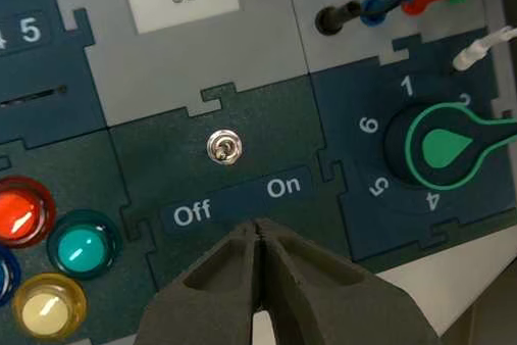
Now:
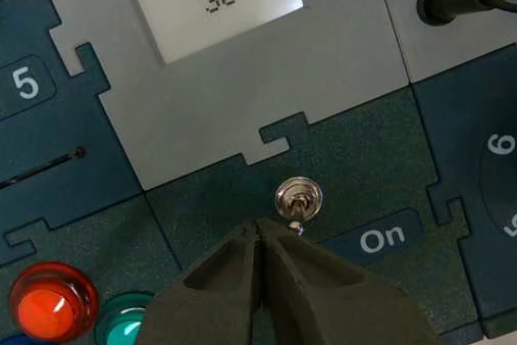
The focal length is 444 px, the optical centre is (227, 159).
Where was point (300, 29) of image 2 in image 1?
[236, 24]
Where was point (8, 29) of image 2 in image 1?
out of view
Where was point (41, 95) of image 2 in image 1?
[40, 40]
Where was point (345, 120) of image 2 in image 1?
[262, 93]
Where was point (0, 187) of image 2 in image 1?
out of view
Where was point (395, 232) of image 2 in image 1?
[293, 182]
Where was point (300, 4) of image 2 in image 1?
[237, 7]
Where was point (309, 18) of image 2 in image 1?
[243, 17]
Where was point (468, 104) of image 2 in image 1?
[347, 93]
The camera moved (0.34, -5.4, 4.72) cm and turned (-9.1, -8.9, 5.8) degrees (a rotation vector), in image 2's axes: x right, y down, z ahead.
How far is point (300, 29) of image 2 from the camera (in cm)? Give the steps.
In image 1: (236, 24)
Lens distortion: small
With the camera's turn undone = (236, 24) rotated by (9.1, 8.9, -5.8) degrees = (290, -64)
Shift in y = -64 - 29 = -93 px
Pixels from centre = -64 - 159 = -223 px
Depth = (focal length × move down - pixels from centre × move ahead) / shift = (444 × (-5.4) - (-223) × 4.72) / (-93) = (-2397.6 - (-1052.56)) / (-93) = -1345.04 / (-93) = 14.5 cm
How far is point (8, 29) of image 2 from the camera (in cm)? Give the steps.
In image 1: out of view, so can't triangulate
Depth by eye ≈ 14.0 cm
